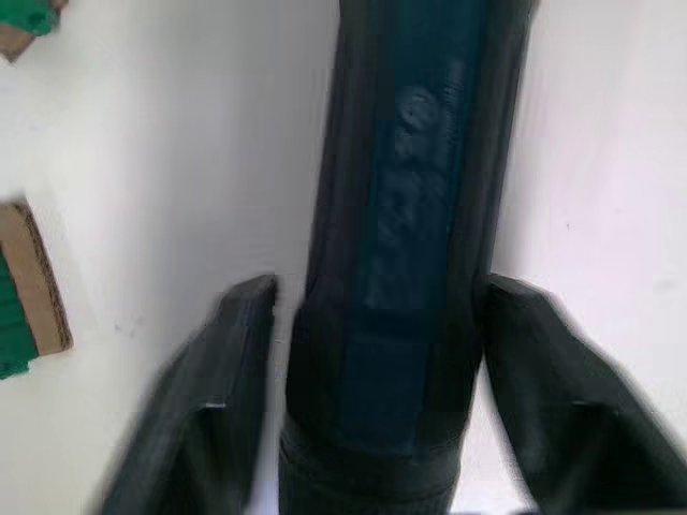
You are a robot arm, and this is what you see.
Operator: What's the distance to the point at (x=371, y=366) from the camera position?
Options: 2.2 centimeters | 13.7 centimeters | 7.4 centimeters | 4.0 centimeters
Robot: 7.4 centimeters
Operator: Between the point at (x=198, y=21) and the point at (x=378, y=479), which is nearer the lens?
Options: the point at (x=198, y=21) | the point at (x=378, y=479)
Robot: the point at (x=378, y=479)
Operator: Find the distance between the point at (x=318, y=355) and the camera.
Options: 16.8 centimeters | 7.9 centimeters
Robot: 7.9 centimeters
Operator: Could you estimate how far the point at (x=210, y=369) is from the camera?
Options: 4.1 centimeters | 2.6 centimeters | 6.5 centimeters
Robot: 6.5 centimeters
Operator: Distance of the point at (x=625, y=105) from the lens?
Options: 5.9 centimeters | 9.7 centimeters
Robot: 9.7 centimeters
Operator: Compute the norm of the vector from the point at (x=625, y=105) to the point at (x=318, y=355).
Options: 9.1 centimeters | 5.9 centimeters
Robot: 9.1 centimeters
